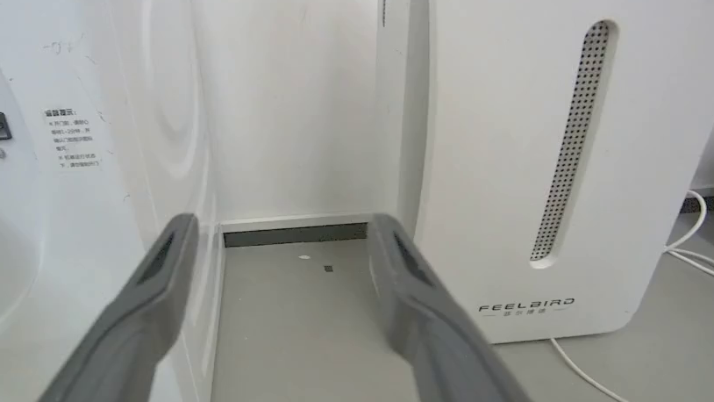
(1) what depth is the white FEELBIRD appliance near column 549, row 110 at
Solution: 52.6 cm.
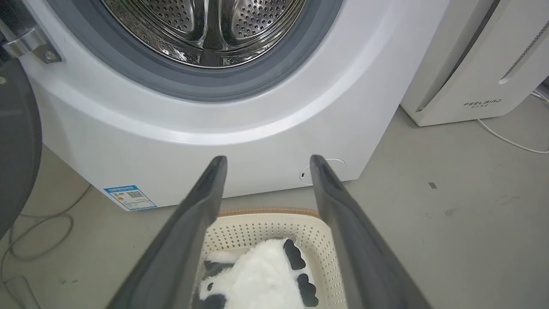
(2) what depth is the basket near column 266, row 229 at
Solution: 41.8 cm.
